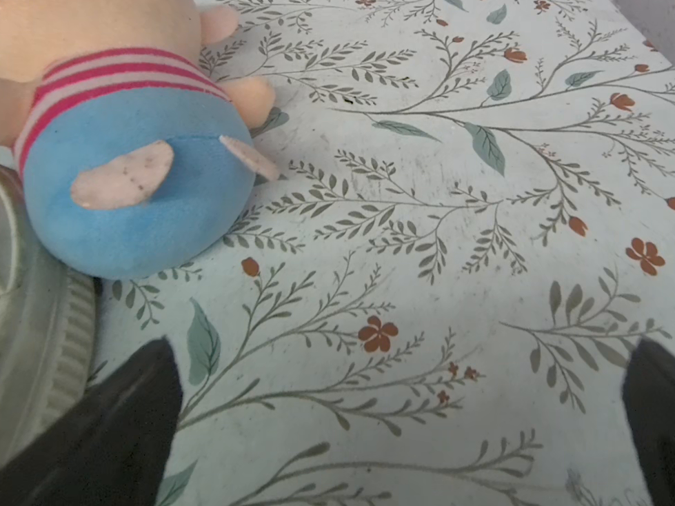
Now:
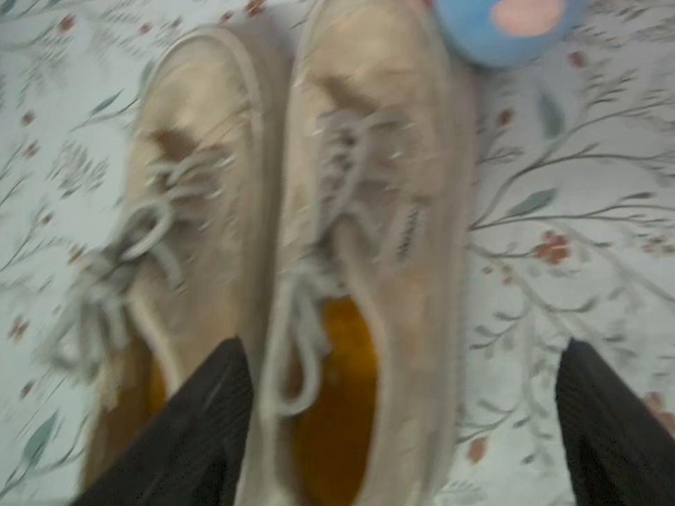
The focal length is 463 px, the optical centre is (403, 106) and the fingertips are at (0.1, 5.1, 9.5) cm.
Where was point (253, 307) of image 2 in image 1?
out of view
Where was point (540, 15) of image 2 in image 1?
[137, 181]
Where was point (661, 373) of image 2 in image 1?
out of view
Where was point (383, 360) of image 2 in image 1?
out of view
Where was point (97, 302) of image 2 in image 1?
out of view
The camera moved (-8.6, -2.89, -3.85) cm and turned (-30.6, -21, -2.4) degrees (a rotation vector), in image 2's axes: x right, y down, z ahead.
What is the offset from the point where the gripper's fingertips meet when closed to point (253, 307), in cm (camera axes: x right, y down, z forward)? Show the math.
Same point in image 1: out of view, so can't triangulate
Estimated depth ≈ 22.1 cm
Right of the camera ≈ -7.2 cm
Down from the camera ≈ 9.0 cm
Offset = (right, down, depth) - fingertips = (-7.2, 9.0, 22.1) - (0.1, 5.1, 9.5) = (-7.3, 3.9, 12.6) cm
Is that point where the fingertips would close? no
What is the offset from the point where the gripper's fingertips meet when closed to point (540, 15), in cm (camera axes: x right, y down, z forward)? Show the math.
Same point in image 1: (137, 181)
Lens distortion: small
Corrected for the turn = (137, 181) rotated by (30.6, 21, 2.4) degrees = (327, -79)
Disparity in x = 327 - 540 = -213 px
Pixels from centre = 327 - 403 = -76 px
Depth = (focal length · move right - pixels from centre · move ahead) / disparity = (463 · (-8.6) - (-76) · (-3.85)) / (-213) = (-3981.8 - 292.6) / (-213) = -4274.4 / (-213) = 20.1 cm
Right of the camera ≈ 5.9 cm
Down from the camera ≈ -3.7 cm
Offset = (right, down, depth) - fingertips = (5.9, -3.7, 20.1) - (0.1, 5.1, 9.5) = (5.8, -8.8, 10.6) cm
Is that point where the fingertips would close? no
